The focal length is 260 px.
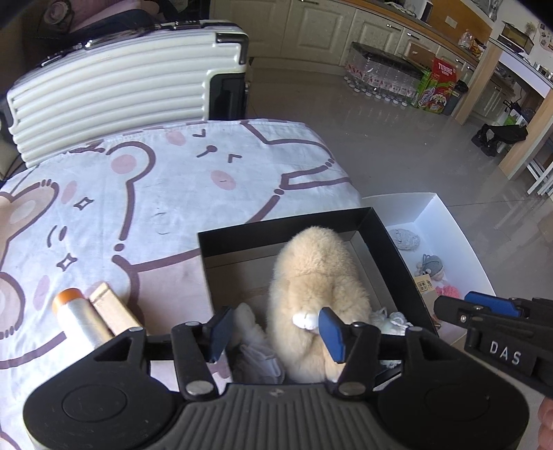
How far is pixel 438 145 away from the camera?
100.5 cm

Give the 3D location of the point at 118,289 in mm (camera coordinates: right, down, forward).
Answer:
(-182, 42, 257)

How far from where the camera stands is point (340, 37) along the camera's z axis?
992mm

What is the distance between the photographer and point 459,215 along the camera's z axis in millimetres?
730

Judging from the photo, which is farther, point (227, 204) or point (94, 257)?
point (227, 204)

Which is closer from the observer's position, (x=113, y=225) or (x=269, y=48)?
(x=113, y=225)

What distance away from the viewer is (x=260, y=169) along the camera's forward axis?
393 millimetres

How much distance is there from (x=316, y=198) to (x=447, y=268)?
1.381 ft

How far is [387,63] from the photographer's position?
940 mm

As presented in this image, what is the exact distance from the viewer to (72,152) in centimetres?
35.0

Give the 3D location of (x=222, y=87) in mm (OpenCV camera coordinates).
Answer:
(-98, -301, 393)

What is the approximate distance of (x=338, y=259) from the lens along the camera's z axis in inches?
9.24

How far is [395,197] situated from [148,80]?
21.66 inches

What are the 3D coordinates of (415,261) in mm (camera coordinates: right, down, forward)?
(335, 20, 556)

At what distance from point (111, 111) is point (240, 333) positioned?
1.438ft

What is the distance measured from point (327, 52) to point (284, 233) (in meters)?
1.35

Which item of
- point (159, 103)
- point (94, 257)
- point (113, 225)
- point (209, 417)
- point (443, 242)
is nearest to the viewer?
point (209, 417)

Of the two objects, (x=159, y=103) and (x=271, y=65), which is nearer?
(x=159, y=103)

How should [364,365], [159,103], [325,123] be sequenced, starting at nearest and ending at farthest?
1. [364,365]
2. [159,103]
3. [325,123]

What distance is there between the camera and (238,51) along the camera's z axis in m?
0.34

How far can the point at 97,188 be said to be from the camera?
1.076 ft

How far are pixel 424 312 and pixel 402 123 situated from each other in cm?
114.9

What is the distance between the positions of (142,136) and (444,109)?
71.11 inches
